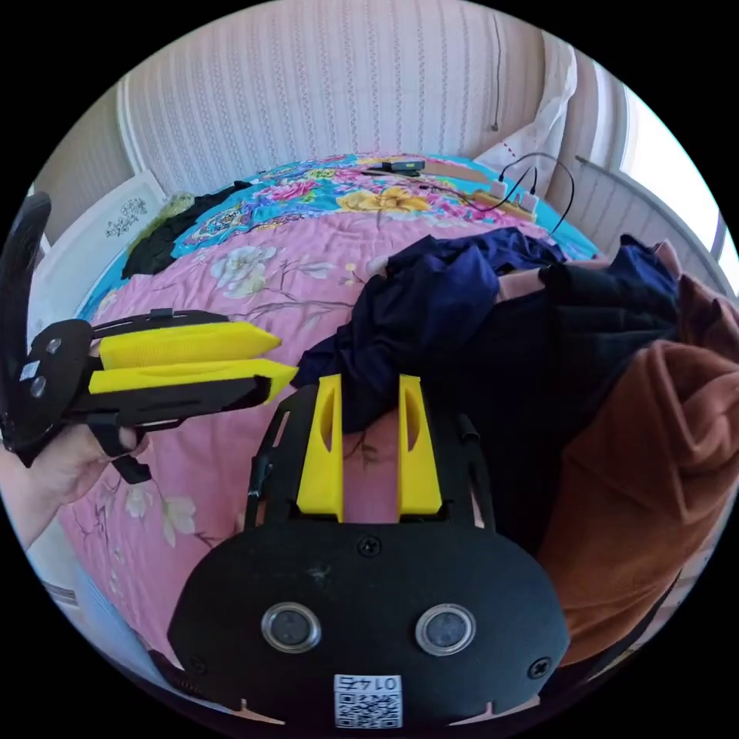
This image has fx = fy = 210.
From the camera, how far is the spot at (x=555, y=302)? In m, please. Looks like 0.109 metres.
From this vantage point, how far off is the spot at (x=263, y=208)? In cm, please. The camera is 45.8 centimetres from the spot at (x=263, y=208).
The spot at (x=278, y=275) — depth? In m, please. The spot at (x=278, y=275) sits about 0.268 metres away.
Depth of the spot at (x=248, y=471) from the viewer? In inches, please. 6.3 inches.
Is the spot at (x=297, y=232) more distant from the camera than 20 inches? No.
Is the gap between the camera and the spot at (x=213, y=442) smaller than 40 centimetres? Yes.
